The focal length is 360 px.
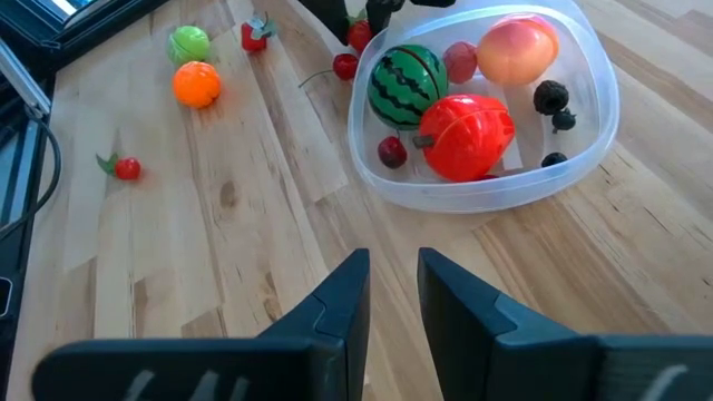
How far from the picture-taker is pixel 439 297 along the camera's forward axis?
84 millimetres

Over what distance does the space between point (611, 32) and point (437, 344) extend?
0.327 m

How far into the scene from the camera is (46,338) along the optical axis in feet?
1.122

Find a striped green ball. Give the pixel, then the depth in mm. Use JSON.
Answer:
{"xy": [409, 85], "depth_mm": 270}

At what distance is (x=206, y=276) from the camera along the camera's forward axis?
0.311 m

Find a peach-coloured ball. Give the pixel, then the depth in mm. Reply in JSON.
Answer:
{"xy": [518, 50], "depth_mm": 255}

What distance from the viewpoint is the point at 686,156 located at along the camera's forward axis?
232mm

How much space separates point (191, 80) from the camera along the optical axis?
16.24 inches

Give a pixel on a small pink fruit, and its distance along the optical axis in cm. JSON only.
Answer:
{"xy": [459, 60], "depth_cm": 30.0}

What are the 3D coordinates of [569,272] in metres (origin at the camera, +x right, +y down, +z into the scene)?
(0.130, 0.043, 0.224)

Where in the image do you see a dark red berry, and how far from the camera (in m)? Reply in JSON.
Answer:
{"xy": [390, 153], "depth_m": 0.286}

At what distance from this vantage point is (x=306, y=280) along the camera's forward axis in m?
0.278

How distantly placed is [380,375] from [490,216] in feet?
0.430

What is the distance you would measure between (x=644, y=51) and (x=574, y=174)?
125 mm

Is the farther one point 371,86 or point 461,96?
point 371,86

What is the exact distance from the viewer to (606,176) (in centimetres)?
24.2

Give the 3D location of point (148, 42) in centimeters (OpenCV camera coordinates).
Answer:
(-33.8, -25.3, 56.6)

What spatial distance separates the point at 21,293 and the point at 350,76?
0.422 metres

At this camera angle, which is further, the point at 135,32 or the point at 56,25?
the point at 56,25

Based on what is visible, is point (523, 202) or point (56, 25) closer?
point (523, 202)

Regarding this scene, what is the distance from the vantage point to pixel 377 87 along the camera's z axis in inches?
11.08
